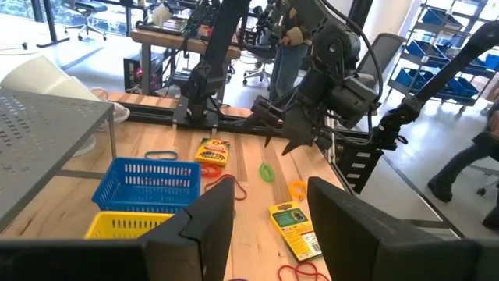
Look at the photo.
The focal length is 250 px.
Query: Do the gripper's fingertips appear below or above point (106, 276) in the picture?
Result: above
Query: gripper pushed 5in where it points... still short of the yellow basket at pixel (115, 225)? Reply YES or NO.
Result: YES
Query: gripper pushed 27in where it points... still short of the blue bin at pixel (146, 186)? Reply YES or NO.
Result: NO
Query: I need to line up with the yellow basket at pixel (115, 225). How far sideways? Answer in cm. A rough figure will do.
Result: 20cm to the left
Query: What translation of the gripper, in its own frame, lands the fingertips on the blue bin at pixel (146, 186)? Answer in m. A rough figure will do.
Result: 0.21m to the left; 0.18m down; 0.32m forward
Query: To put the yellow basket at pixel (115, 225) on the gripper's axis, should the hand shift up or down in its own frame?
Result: down
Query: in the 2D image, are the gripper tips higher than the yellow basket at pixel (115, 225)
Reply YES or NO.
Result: YES
